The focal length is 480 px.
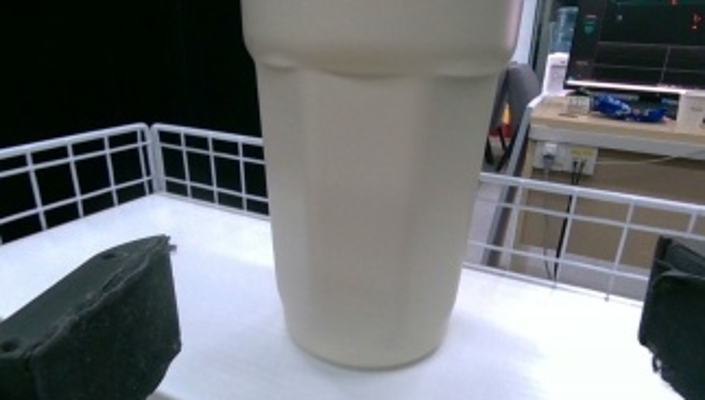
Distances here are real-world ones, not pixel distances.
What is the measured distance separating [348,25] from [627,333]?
17.5cm

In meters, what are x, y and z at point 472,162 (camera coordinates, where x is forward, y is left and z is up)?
(0.157, -0.040, 0.012)

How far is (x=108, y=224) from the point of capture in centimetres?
30.9

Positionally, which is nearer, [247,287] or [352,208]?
[352,208]

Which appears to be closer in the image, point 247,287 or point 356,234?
point 356,234

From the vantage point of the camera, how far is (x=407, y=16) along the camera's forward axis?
0.411 ft

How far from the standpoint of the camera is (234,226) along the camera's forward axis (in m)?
0.306

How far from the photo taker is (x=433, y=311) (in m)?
0.173

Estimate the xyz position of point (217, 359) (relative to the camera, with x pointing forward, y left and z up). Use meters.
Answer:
(0.179, 0.051, -0.061)

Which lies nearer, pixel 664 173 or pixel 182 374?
pixel 182 374

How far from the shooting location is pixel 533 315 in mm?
211

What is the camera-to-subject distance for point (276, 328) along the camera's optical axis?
19.9cm

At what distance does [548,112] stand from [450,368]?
4.608 feet

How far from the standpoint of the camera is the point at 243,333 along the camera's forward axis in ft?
0.641

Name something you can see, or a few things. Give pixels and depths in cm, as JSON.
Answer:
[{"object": "white shelf", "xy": [516, 394], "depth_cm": 16.3}, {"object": "monitor", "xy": [692, 29], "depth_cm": 146.0}]

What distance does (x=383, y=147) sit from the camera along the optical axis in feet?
0.464

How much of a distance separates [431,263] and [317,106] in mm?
65

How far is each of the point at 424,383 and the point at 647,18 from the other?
174.2 cm
